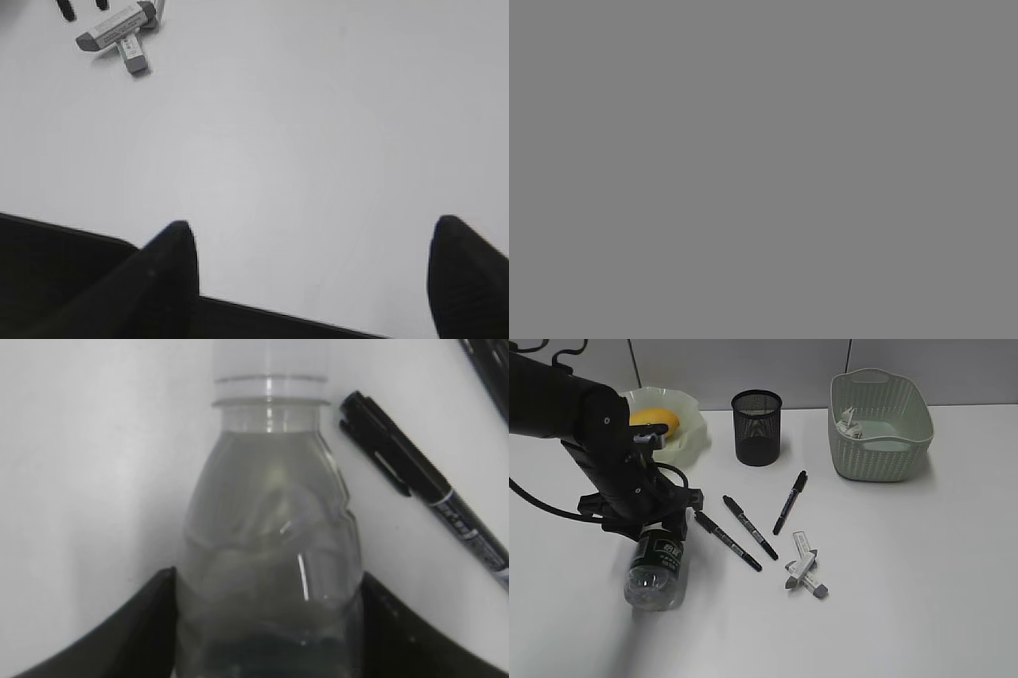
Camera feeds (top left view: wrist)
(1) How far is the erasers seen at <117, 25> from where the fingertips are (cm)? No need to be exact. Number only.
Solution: 34
